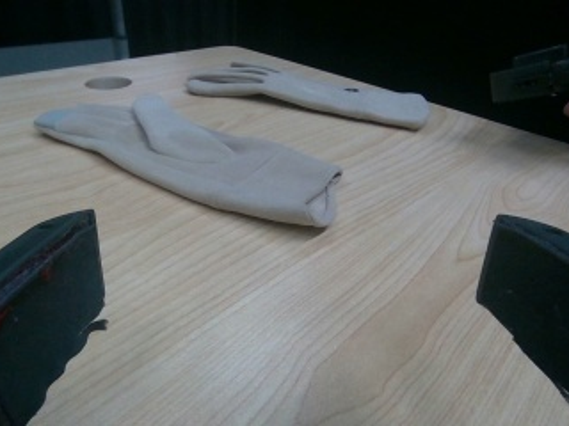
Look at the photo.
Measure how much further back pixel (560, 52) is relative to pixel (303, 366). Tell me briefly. Roughly 19 cm.
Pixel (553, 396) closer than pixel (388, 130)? Yes
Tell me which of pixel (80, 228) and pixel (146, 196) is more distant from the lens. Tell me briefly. Pixel (146, 196) is deeper.
